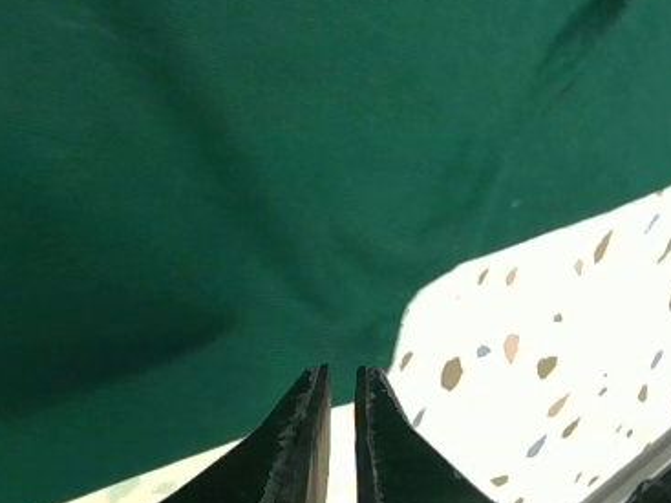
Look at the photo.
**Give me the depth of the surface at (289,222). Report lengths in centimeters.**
18.3 cm.

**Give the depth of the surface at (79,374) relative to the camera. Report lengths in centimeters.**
15.9 cm.

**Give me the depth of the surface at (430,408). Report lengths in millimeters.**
318 mm.

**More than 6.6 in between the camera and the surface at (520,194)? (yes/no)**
Yes.

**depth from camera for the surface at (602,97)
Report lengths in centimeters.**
27.3 cm.

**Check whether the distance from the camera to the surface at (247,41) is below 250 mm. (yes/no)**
Yes.

